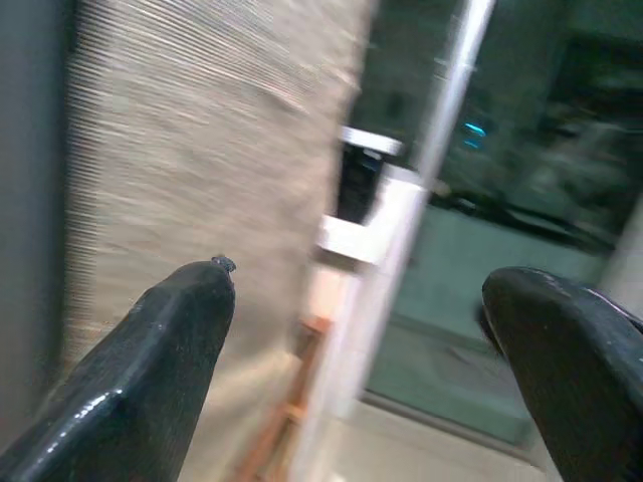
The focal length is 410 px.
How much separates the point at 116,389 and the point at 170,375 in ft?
0.034

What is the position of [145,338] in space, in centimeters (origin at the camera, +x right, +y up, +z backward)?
(-2.7, -1.5, -6.2)

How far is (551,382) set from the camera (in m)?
0.073

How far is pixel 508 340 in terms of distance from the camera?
0.087 m

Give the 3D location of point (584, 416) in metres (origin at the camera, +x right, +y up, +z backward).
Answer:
(0.042, -0.028, -0.065)

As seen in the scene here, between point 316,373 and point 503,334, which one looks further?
point 316,373

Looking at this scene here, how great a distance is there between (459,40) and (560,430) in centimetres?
101.3

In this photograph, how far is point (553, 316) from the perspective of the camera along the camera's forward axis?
0.235 feet

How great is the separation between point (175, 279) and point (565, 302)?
0.072 metres

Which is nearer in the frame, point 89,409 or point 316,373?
point 89,409

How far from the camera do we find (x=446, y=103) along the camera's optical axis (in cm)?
95.1

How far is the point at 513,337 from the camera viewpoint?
0.280 ft

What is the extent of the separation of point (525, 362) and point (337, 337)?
64.3 cm

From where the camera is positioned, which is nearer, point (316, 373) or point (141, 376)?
point (141, 376)

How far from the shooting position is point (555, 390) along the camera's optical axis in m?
0.072

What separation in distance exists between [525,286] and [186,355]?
6.7 cm

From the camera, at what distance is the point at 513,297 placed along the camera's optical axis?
8.5cm

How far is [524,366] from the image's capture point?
8.2 cm

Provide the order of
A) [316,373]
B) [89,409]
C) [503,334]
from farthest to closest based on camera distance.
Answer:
[316,373], [503,334], [89,409]

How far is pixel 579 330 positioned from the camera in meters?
0.066

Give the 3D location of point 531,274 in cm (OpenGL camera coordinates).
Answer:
(4.4, -0.7, -8.6)

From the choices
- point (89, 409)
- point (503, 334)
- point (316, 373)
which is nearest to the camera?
point (89, 409)
